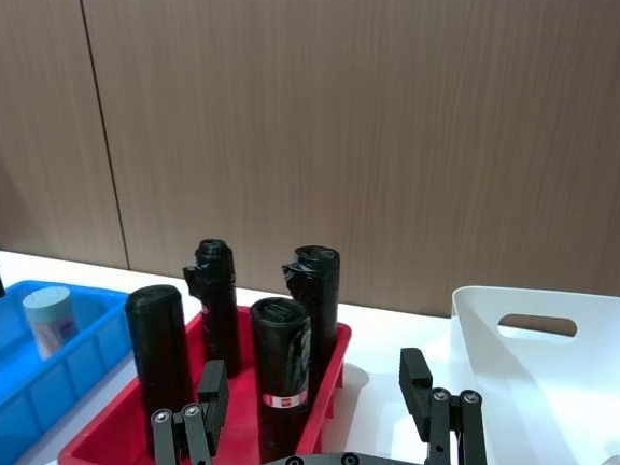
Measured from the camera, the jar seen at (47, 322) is 47.7 cm away.
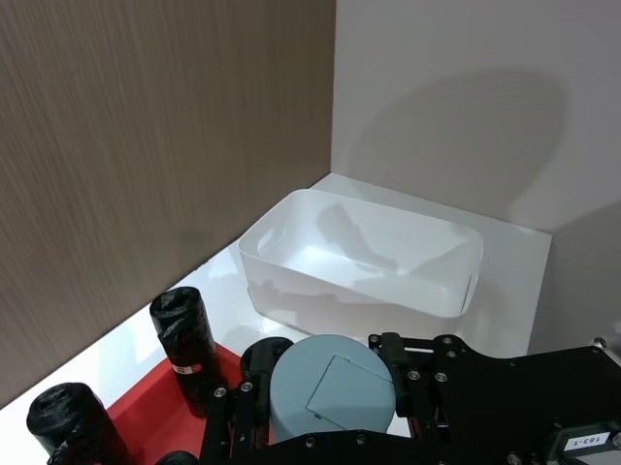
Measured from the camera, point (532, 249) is 68.8 cm away.
